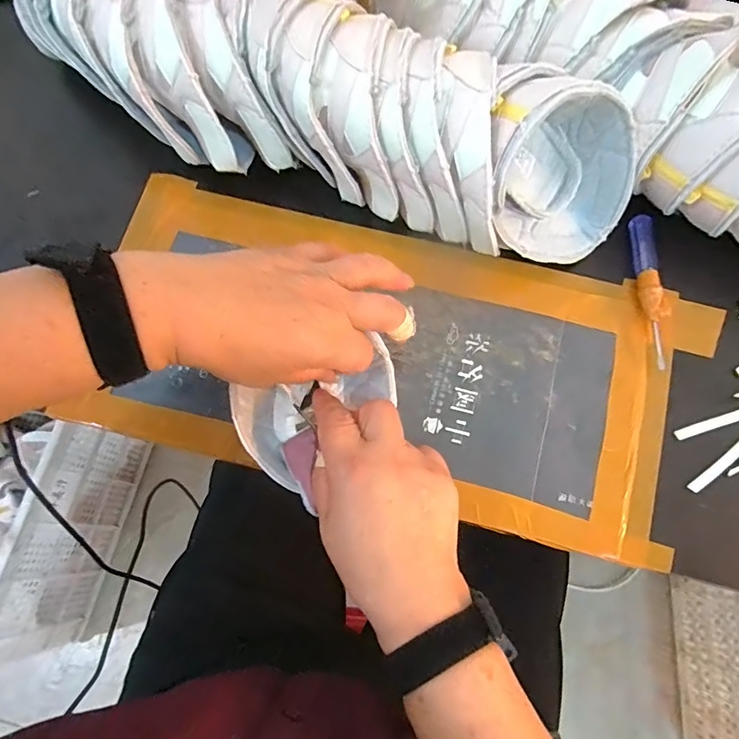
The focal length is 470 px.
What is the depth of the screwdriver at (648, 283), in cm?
35.7
